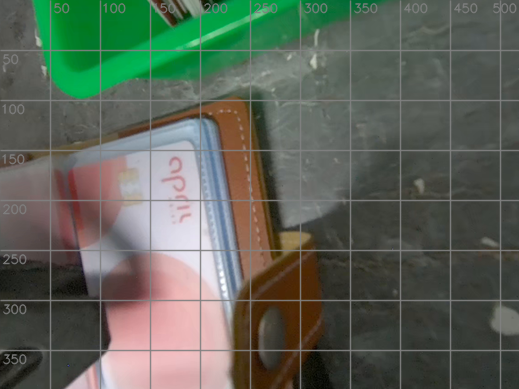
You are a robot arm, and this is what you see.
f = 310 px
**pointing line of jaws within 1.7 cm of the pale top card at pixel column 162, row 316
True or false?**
False

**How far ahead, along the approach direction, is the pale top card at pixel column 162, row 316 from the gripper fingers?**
0.9 cm

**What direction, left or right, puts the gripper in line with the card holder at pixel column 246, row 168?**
Left

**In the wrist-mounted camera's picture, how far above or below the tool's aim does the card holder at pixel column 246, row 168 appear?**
4.5 cm up

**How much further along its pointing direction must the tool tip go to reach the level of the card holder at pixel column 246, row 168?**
2.1 cm

